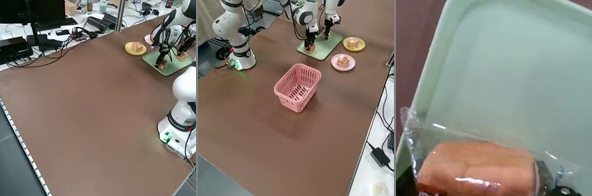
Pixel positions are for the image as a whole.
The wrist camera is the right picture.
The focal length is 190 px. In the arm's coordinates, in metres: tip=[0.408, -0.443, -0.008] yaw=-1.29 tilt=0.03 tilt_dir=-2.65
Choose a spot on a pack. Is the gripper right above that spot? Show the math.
Pack: at (476, 176)
Going straight down, the gripper lands at: (480, 162)
Offset right in the image ≈ 0.001 m
Offset up in the image ≈ 0.017 m, ignoring height (the point only appears below the landing spot because of the viewpoint)
Image right, in the arm's axes = (cos(yaw), sin(yaw)) = (cos(-1.29), sin(-1.29)) = (0.277, -0.961)
Image up, in the arm's axes = (-sin(yaw), cos(yaw)) = (0.961, 0.277)
Move = offset right × image right + offset up × image up = 0.001 × (0.277, -0.961) + 0.017 × (0.961, 0.277) = (0.017, 0.004) m
Goal = tip + move = (0.408, -0.443) + (0.017, 0.004) = (0.425, -0.439) m
Length of the move = √(0.017² + 0.004²) = 0.017 m
Lined up (within 0.02 m)? 0.017 < 0.02, so yes
